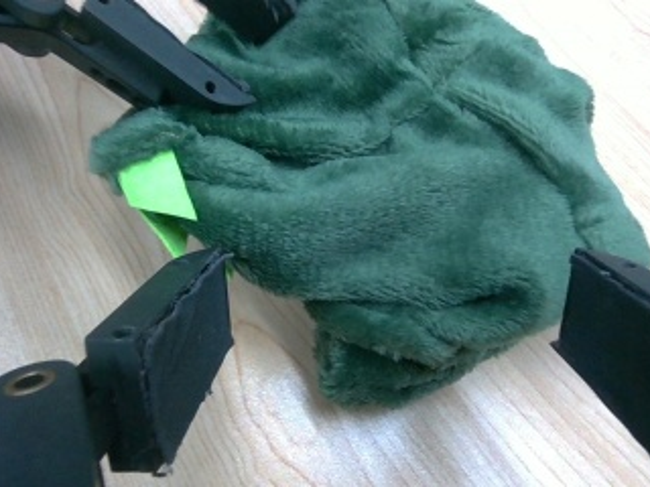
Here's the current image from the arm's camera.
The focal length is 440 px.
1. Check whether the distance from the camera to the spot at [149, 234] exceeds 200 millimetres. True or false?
False.
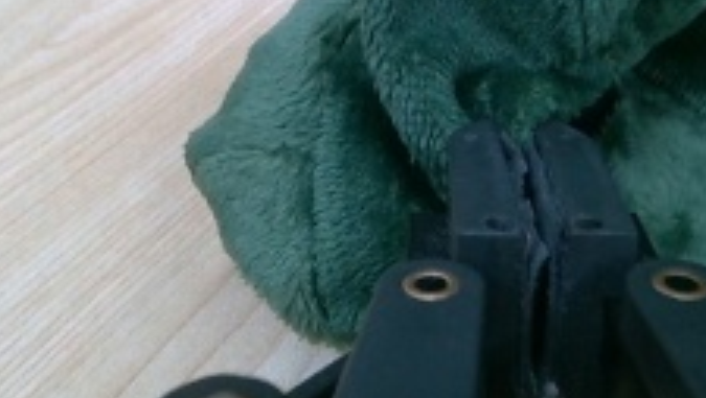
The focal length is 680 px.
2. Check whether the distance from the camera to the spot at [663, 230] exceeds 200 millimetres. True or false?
False.
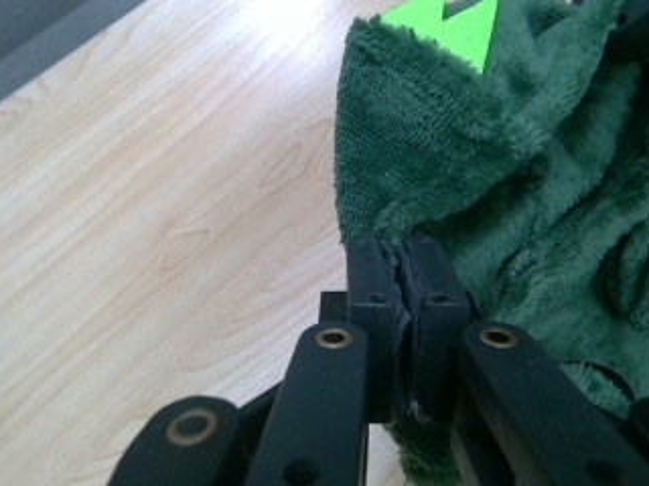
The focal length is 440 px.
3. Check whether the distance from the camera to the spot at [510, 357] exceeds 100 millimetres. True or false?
False.
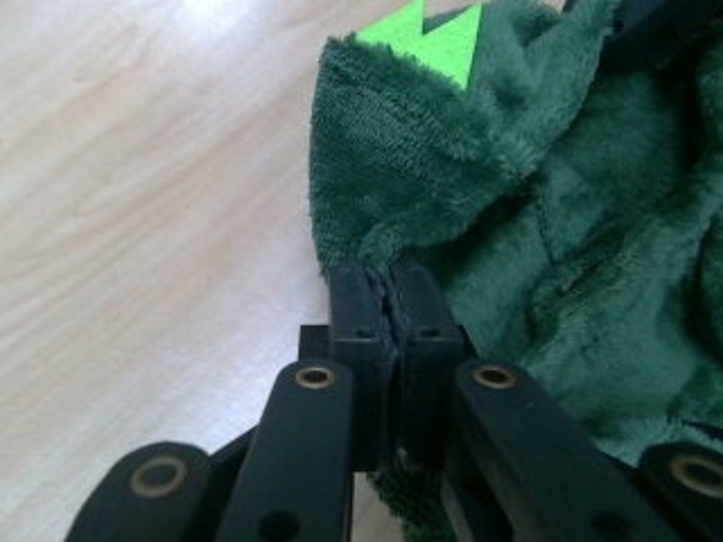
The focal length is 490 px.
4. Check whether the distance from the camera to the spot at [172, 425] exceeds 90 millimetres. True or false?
True.
